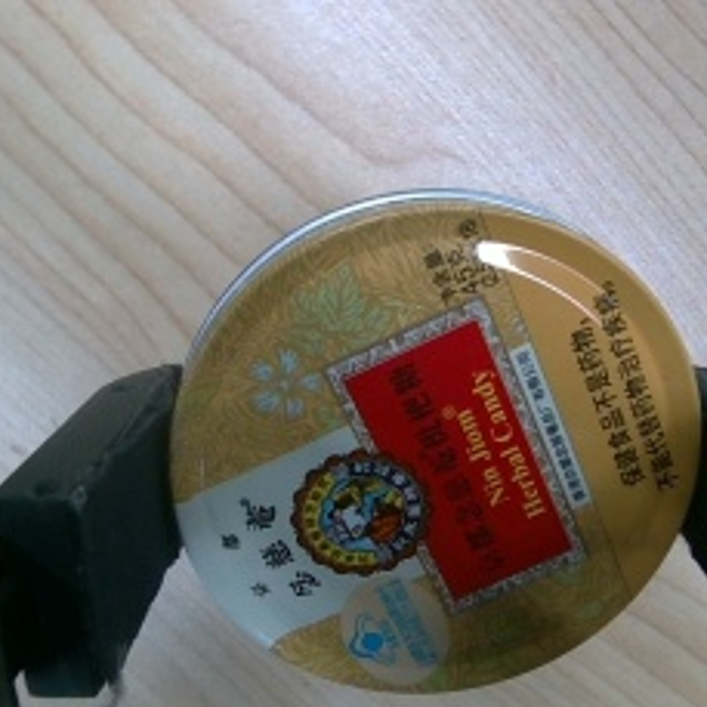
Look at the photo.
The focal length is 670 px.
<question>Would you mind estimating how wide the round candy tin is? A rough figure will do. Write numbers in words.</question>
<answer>six centimetres</answer>
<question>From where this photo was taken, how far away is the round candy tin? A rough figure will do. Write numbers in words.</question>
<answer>seven centimetres</answer>
